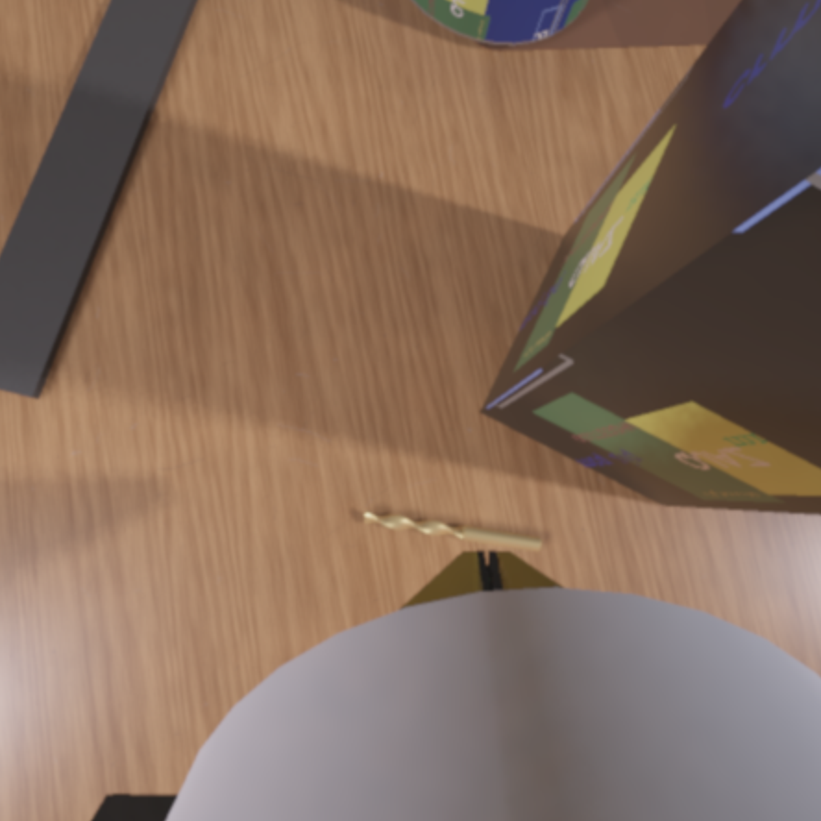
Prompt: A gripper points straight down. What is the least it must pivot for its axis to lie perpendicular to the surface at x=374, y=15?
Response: 0 degrees

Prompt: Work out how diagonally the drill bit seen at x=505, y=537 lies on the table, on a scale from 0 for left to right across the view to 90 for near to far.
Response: 10 degrees

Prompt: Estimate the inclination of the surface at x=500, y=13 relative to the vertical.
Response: 0 degrees

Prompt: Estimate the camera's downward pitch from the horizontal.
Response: 81 degrees

